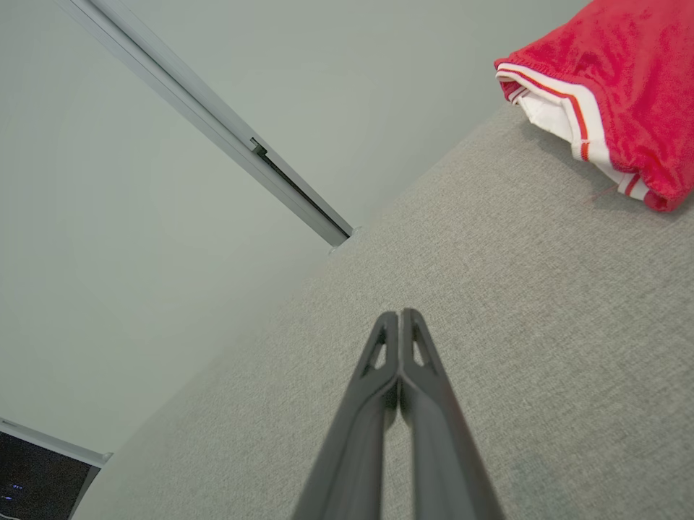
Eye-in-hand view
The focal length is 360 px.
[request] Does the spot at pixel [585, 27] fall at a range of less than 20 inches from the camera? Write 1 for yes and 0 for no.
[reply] 1
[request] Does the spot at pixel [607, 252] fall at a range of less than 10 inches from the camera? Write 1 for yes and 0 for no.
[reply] 1
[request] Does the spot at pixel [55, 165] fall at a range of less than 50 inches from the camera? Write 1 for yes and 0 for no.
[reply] 1
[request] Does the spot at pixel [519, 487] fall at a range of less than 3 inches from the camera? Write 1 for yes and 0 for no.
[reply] 0
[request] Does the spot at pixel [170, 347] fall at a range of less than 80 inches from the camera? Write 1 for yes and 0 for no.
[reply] 1
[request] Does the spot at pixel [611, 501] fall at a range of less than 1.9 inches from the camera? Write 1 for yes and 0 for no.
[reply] 0
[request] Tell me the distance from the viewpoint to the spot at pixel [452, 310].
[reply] Approx. 8.8 inches.
